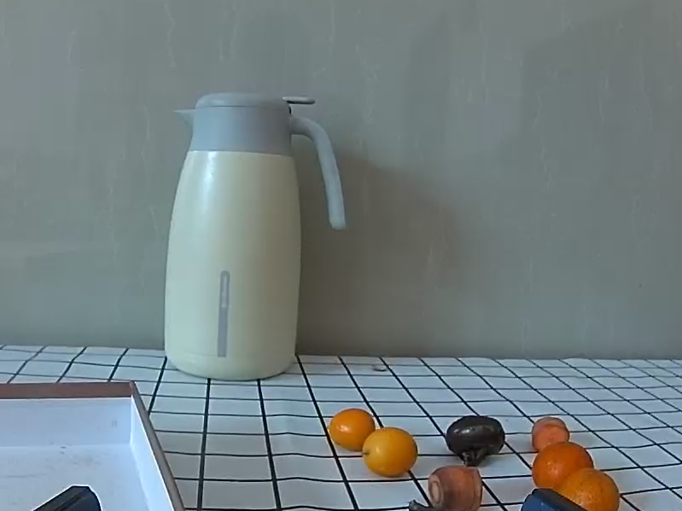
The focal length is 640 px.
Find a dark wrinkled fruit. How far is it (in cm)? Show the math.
Position in the image: (476, 437)
Opposite edges: (451, 451), (498, 422)
Apparent size = sqrt((498 - 451)^2 + (451 - 422)^2) = 55 px
Actual size: about 4.0 cm
Depth = focal length * actual size / apparent size = 640 * 4.0 / 55 = 46.5 cm
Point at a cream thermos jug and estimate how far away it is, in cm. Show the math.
Position in the image: (235, 217)
Opposite edges: (243, 379), (268, 97)
Apparent size = sqrt((268 - 243)^2 + (379 - 97)^2) = 283 px
Actual size: about 26.8 cm
Depth = focal length * actual size / apparent size = 640 * 26.8 / 283 = 60.6 cm
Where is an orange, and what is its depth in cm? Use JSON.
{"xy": [557, 460], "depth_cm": 39.2}
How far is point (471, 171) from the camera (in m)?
0.722
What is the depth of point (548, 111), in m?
0.717
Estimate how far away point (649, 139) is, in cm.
74.0
